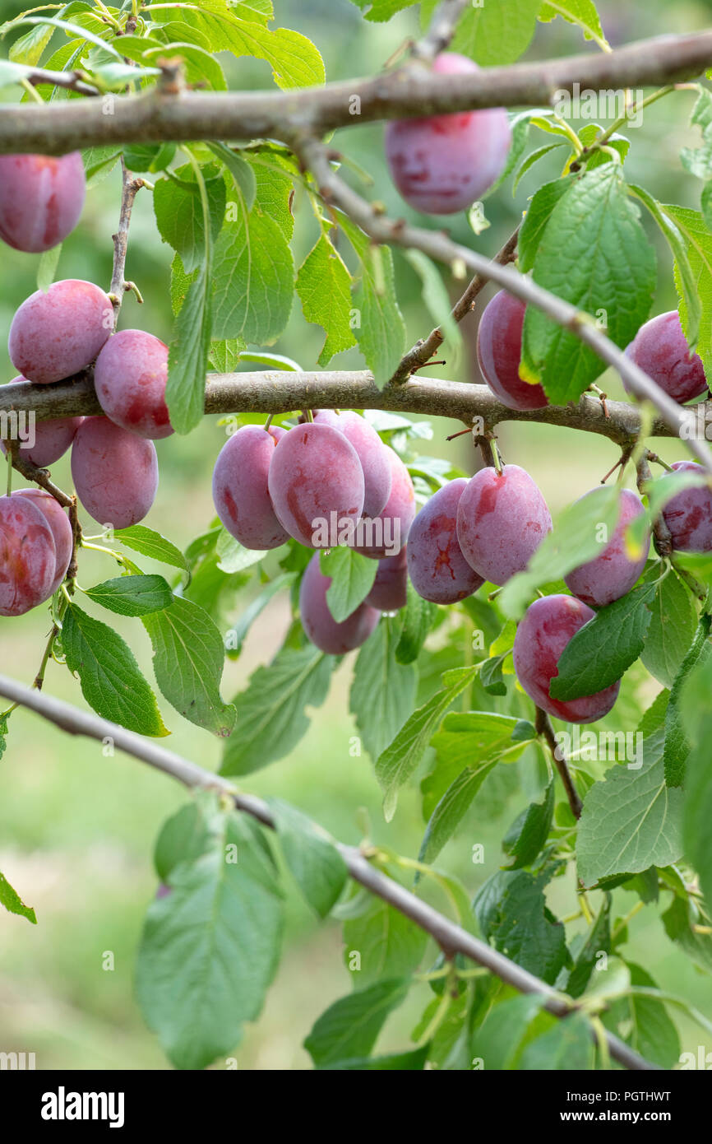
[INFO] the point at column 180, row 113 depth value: 440 millimetres
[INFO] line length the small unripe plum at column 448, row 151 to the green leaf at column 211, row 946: 235 millimetres
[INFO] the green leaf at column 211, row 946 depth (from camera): 430 millimetres
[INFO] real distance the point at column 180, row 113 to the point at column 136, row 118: 13 millimetres
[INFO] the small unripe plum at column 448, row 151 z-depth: 457 millimetres
